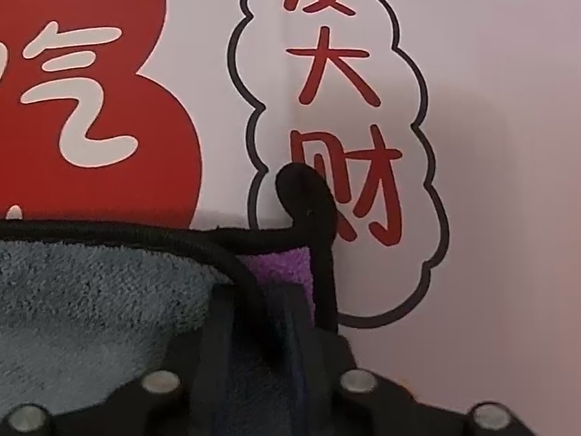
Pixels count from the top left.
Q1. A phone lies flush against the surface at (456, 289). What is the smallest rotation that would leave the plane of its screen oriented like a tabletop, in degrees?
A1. 0

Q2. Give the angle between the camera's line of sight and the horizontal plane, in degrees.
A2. 67

